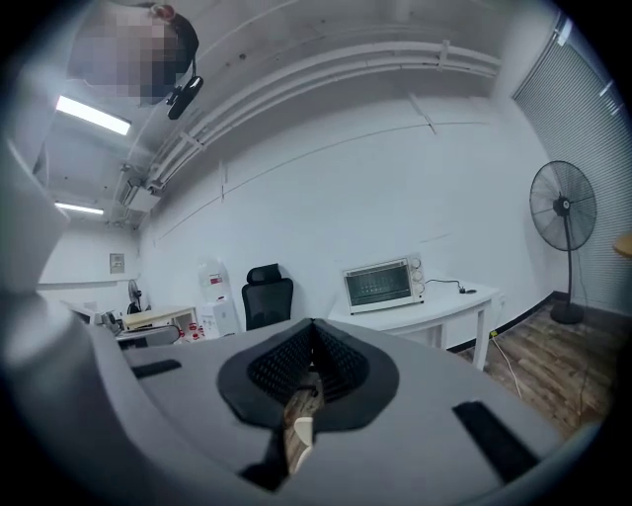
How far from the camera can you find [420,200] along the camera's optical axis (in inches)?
41.08

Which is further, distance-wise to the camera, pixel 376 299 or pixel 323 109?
pixel 323 109

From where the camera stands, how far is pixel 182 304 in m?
1.883

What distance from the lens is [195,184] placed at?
76.45 inches

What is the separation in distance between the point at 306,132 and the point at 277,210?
91.3 centimetres

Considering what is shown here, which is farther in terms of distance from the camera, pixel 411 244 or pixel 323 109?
pixel 323 109

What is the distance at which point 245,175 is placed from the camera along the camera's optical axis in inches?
62.30

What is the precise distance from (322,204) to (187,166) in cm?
291.4

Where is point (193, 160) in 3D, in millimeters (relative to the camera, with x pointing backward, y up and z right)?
(-2068, 1609, -2278)

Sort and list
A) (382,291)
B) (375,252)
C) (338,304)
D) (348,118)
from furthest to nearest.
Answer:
(348,118) > (375,252) > (338,304) > (382,291)

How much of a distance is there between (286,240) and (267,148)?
3.754 feet

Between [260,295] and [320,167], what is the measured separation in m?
1.318

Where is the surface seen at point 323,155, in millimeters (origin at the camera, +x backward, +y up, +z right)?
(-1304, 882, 76)

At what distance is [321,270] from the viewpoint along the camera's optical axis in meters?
1.257

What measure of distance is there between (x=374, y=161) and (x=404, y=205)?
0.467 metres

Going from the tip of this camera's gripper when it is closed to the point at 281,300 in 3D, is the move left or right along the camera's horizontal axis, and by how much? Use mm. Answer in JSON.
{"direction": "left", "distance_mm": 280}

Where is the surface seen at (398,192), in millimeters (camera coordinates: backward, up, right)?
(-1098, 453, 685)

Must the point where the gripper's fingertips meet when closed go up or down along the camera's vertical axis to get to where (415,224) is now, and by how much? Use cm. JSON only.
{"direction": "up", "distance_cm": 23.0}

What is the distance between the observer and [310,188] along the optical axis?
1.323m

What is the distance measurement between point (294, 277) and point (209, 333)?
1175mm

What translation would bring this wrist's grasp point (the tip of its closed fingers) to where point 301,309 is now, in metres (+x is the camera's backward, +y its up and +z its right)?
(-1.188, -0.520, -0.120)

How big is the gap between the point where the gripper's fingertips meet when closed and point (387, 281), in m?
0.705

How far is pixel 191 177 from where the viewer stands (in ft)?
6.617

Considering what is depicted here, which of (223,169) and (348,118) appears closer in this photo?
(348,118)

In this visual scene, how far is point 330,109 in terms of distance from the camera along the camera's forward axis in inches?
51.92

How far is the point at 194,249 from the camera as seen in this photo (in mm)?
1806

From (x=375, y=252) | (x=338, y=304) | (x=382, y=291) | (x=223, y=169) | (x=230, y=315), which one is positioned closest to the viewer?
(x=382, y=291)
